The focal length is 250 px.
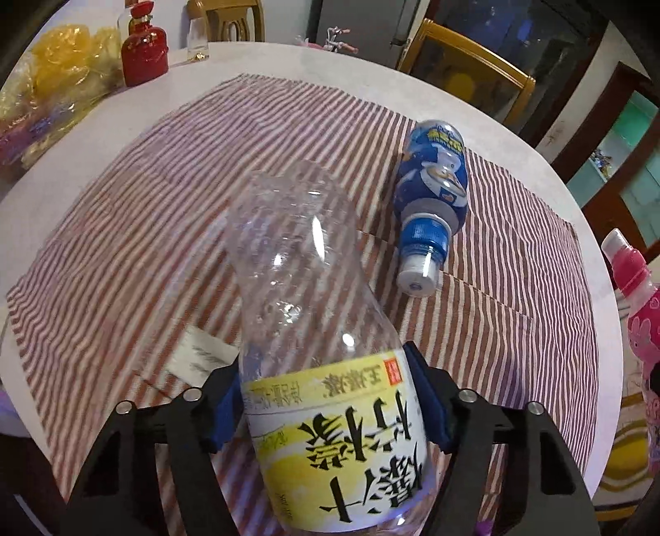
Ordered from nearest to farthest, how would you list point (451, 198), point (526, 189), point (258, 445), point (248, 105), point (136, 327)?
point (258, 445)
point (136, 327)
point (451, 198)
point (248, 105)
point (526, 189)

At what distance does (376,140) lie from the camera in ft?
0.782

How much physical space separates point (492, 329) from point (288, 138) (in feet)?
0.788

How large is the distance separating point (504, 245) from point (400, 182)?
0.461 feet

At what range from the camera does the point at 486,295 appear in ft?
0.565

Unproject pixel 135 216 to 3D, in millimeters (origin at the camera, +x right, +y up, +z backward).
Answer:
(-147, 48, -147)

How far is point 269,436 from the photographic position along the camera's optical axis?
7.0 cm

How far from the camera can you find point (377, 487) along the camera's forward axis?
0.055 metres

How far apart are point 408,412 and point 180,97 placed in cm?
41.8

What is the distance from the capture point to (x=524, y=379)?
14.4 cm

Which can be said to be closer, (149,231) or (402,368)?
(402,368)

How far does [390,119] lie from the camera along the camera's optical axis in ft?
0.904

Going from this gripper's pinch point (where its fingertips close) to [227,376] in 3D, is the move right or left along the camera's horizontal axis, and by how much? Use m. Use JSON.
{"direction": "left", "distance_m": 0.038}

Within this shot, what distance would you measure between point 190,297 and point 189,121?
21.6 cm

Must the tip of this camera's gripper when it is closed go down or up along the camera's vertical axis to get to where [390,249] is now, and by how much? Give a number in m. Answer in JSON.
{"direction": "up", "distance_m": 0.055}

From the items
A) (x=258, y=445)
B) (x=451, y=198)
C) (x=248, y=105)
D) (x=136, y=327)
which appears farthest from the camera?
(x=248, y=105)

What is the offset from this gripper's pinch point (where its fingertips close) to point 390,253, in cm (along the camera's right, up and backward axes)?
(4.2, 5.2, -3.9)

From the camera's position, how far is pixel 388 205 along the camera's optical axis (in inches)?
7.55

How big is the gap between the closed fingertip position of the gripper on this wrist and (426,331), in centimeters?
6.3

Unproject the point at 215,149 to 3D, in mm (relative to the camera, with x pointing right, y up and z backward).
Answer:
(-102, 117, -192)

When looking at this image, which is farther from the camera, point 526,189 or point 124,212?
point 526,189

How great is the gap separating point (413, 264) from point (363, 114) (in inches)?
9.50

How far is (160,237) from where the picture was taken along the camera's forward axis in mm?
144

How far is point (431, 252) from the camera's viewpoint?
130mm

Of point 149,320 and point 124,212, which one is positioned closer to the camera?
point 149,320

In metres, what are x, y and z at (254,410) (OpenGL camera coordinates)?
(-0.026, -0.045, -0.077)
